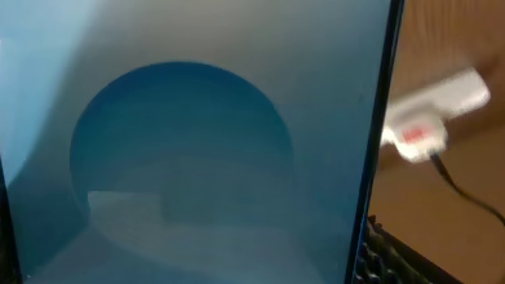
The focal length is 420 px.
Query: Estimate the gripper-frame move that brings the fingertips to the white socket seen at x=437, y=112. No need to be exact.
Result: It's 26 cm to the right, 14 cm down and 32 cm forward.
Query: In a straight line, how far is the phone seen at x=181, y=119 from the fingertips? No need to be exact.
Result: Distance is 3 cm.
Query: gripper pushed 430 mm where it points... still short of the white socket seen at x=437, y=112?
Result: Nope.
